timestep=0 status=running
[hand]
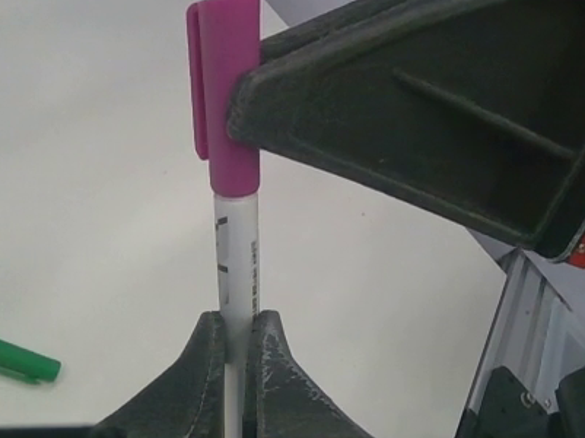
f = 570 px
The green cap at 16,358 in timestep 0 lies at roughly 10.4in from the camera.
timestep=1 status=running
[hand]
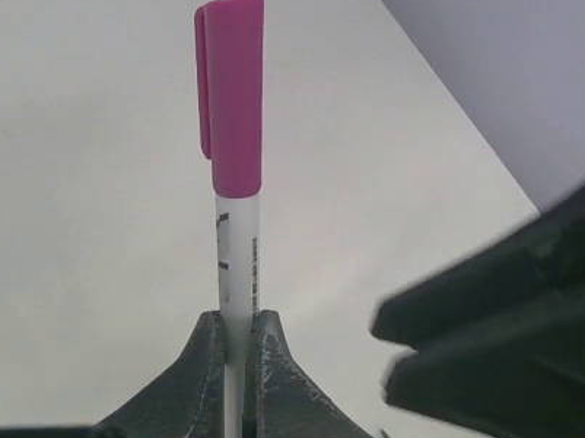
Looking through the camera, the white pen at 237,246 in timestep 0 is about 5.0in away.
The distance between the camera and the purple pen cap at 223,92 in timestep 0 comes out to 4.4in.
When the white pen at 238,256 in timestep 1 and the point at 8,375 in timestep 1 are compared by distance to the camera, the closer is the white pen at 238,256 in timestep 1.
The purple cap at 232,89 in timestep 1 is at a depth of 4.4in.
